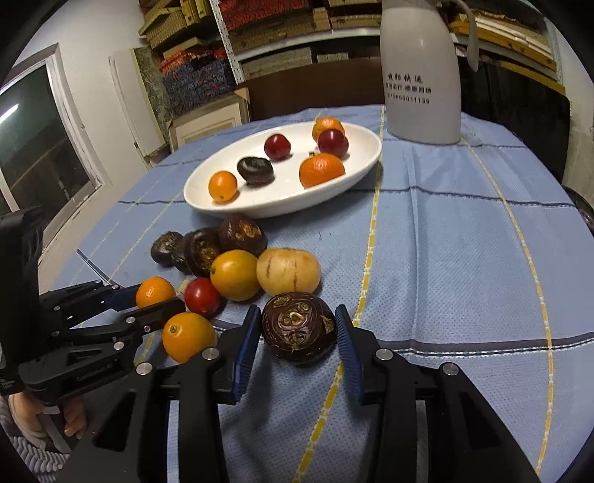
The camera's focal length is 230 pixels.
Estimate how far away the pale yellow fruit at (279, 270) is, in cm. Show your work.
True size ≈ 4.0 cm
Opposite edges: (256, 272), (320, 268)
Apparent size = √((320 - 256)² + (272 - 268)²) = 64 px
Distance = focal length × true size / apparent size = 230 × 4.0 / 64 = 14.4 cm
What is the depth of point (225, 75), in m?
1.008
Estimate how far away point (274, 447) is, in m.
0.090
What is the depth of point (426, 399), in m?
0.063
